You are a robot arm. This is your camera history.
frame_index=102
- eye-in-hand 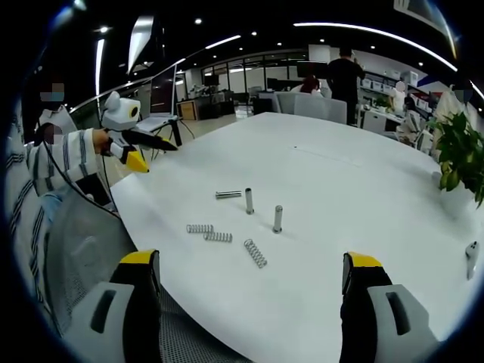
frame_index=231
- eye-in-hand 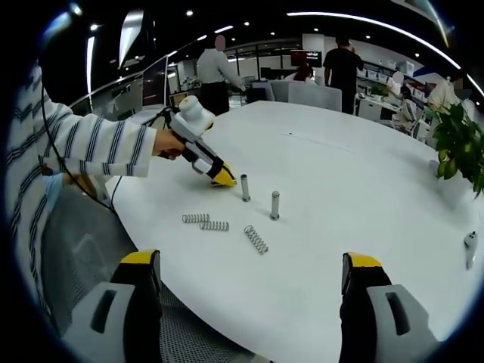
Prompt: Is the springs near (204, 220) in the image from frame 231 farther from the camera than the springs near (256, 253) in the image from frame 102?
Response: Yes

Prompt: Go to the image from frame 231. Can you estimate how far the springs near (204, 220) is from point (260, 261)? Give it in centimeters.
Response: 12.9 cm

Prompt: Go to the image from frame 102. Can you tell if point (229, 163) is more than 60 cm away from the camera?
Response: No

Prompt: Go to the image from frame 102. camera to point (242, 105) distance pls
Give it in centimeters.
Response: 506.9 cm

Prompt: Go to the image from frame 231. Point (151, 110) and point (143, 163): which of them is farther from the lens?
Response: Point (151, 110)

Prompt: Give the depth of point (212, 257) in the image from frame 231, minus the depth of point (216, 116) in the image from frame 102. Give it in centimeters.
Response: -444.3 cm

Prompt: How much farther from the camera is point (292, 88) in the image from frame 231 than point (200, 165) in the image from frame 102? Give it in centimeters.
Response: 59.6 cm

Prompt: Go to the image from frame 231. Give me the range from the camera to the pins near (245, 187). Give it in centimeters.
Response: 30.0 cm

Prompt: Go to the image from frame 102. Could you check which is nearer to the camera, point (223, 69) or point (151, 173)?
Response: Point (151, 173)

